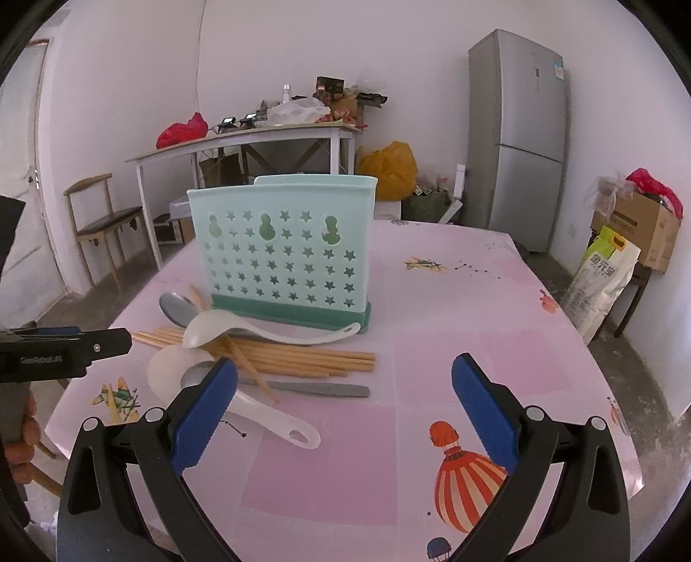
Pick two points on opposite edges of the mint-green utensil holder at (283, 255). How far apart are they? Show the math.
Physical size ≈ 15.3 cm
Opposite edges: (275, 321), (283, 175)
Size in the image = √((283 − 275)² + (321 − 175)²) = 146 px
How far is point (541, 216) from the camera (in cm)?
146.2
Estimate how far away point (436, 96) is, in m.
1.632
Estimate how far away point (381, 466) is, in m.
0.144
